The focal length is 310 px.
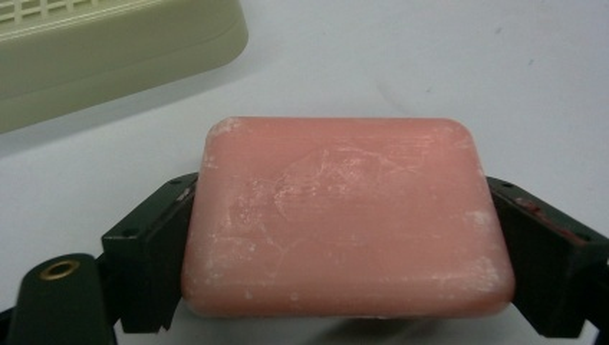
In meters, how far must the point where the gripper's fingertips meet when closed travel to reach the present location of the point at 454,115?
0.059

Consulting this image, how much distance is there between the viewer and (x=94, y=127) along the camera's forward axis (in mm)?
121

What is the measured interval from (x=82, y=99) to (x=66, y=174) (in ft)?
0.102

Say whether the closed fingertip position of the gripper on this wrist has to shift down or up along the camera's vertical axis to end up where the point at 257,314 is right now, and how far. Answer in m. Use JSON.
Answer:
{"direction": "down", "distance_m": 0.022}

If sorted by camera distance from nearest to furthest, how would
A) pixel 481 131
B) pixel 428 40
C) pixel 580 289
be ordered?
pixel 580 289 < pixel 481 131 < pixel 428 40

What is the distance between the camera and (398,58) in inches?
5.46

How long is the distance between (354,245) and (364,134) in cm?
2.8

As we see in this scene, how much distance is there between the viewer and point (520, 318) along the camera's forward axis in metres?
0.079

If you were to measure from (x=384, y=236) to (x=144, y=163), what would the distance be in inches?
3.56

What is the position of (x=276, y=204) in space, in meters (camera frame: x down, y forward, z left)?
(0.007, 0.070, 0.006)

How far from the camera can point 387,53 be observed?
0.459ft

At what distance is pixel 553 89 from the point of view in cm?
13.0

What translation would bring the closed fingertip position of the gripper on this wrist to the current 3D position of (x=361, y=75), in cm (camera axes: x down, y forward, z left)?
(-4.9, 2.0, -1.5)

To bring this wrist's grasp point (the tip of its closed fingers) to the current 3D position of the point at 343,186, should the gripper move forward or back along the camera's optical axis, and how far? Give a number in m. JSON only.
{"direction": "back", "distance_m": 0.042}

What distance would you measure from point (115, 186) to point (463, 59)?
0.151 metres

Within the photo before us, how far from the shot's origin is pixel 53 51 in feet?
0.344

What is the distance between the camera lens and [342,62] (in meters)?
0.137

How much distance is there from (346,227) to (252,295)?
2.4cm

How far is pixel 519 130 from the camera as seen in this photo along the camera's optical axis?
121 millimetres

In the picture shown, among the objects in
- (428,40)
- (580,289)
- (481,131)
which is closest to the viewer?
(580,289)

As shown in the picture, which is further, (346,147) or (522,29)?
(522,29)

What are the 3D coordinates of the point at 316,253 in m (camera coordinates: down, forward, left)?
(0.017, 0.065, -0.003)

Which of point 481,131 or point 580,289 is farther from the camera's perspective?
point 481,131

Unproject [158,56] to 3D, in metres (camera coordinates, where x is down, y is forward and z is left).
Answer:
(-0.045, 0.121, 0.057)

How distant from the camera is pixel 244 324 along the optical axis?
3.13 inches

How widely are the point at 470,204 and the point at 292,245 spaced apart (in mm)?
41

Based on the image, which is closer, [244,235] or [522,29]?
[244,235]
